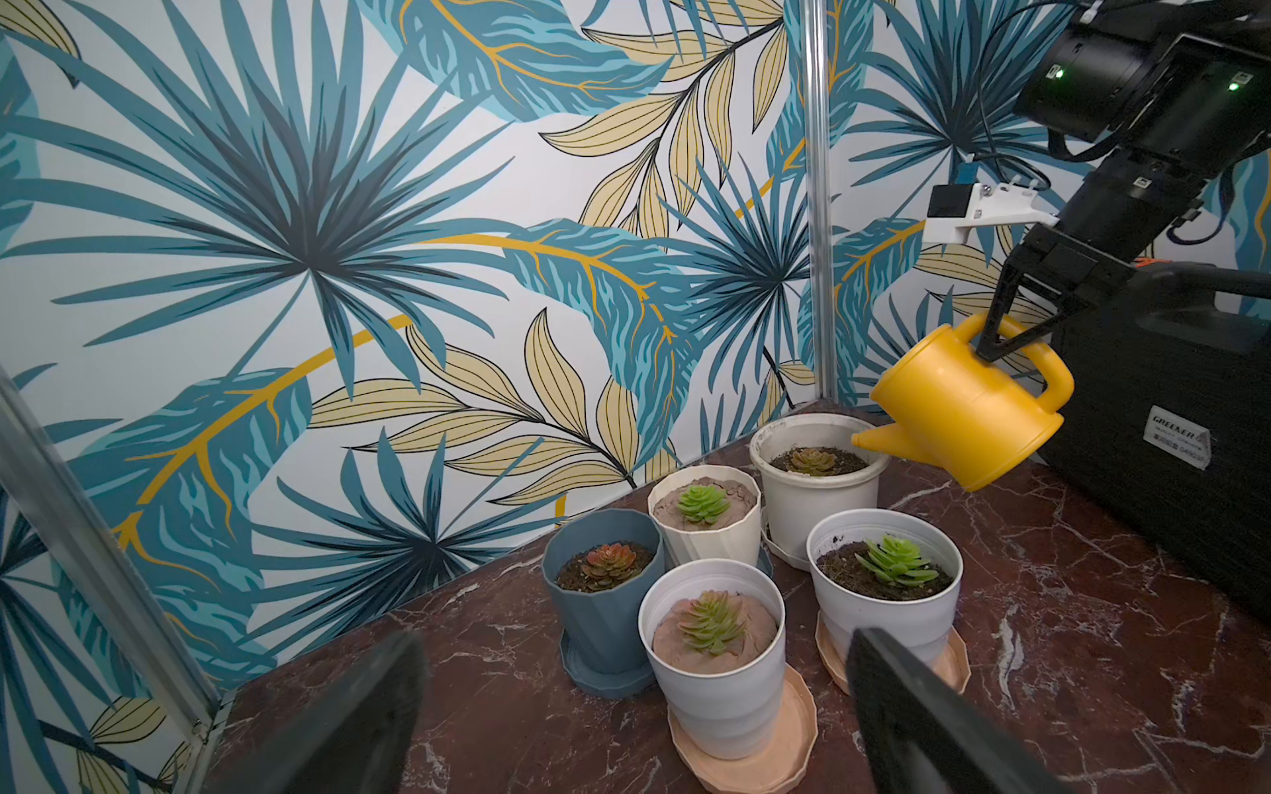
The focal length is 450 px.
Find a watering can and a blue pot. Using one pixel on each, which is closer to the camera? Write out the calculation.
Watering can: at (973, 423), depth ≈ 38.5 cm
Blue pot: at (598, 616), depth ≈ 44.1 cm
Compare the depths: 38.5 < 44.1
Answer: watering can
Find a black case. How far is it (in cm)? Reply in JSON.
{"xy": [1162, 351], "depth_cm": 47.9}
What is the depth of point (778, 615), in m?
0.389
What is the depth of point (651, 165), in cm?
76.1
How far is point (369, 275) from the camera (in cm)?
59.1
